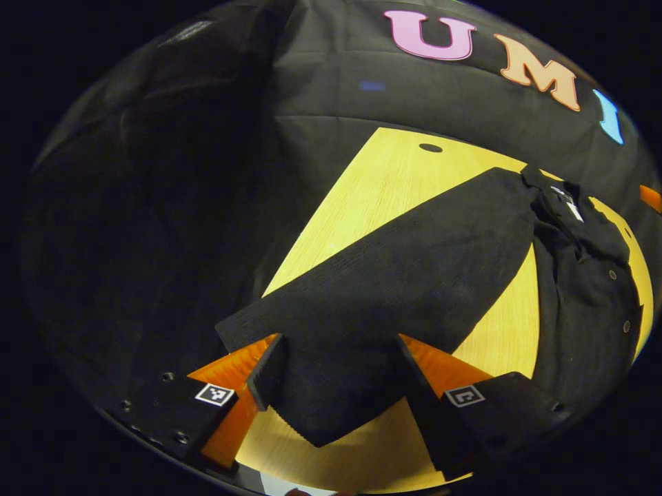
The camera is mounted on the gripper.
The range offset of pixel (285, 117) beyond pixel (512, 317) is 535 millimetres.
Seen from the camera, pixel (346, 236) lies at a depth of 235 millimetres.
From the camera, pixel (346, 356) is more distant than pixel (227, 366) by 45 millimetres.
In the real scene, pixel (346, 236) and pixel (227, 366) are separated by 183 millimetres, point to point.
